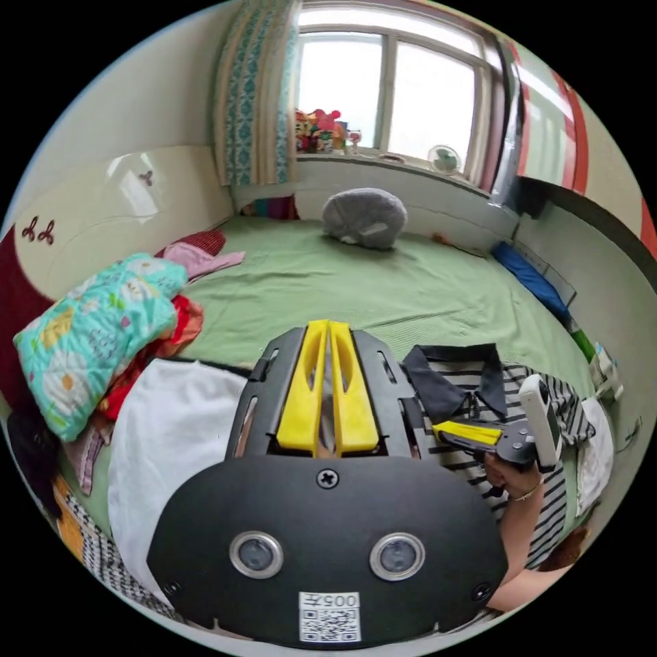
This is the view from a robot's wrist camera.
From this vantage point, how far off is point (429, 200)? 105.9 centimeters
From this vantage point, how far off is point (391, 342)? 48.6 centimeters
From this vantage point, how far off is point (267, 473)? 4.6 centimeters
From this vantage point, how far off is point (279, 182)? 103.3 centimeters
